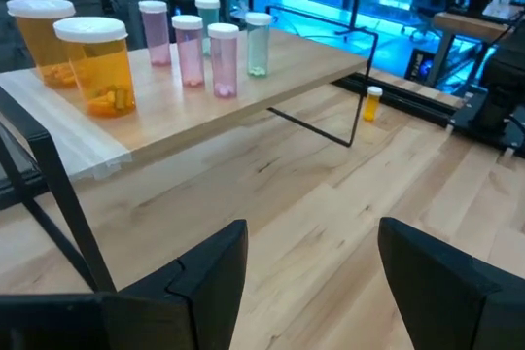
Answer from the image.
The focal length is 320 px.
[INFO] in-hand camera vertical offset from the gripper axis to the pink bottle at column 224, row 32: Up by 8.0 cm.
[INFO] remaining stroke from the jaw tips to the white cap at column 77, row 29: 14.0 cm.
[INFO] the pink bottle at column 224, row 32 lateral offset from the jaws: Left by 6.2 cm.
[INFO] the white cap at column 77, row 29 alignment move from the gripper axis: Left by 15.3 cm, up by 7.8 cm.
[INFO] the pink bottle at column 224, row 32 depth along approach from the jaw tips: 19.4 cm.
